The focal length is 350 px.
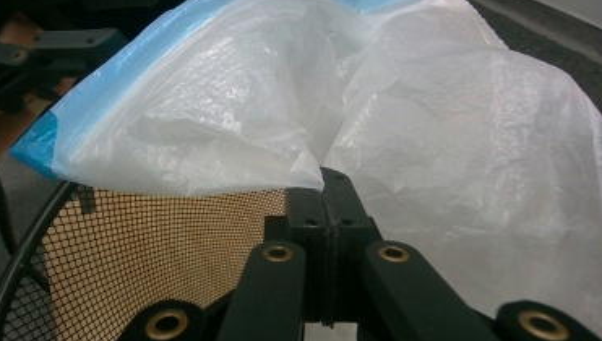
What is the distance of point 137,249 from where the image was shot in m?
0.43

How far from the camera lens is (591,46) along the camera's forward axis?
4.250 ft

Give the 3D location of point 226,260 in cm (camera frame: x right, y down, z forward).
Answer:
(-8.9, 10.7, 41.4)

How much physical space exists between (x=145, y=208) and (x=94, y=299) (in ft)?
0.41

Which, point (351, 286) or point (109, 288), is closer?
point (351, 286)

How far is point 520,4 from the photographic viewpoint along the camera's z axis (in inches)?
56.52

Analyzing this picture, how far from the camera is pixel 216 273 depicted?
0.41m

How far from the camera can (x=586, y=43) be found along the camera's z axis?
1305 mm

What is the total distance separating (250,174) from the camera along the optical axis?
10.1 centimetres

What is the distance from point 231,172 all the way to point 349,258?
43 mm

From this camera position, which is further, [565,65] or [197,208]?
[565,65]

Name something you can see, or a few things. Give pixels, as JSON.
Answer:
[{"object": "bag", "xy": [427, 132]}]

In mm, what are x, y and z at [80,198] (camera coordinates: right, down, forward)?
(-319, 41, 491)

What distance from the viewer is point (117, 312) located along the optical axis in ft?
1.28

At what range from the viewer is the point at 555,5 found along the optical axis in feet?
4.39

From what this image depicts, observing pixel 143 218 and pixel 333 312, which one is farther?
pixel 143 218

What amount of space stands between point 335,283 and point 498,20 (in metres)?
1.71

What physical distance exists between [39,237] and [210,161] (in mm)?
79
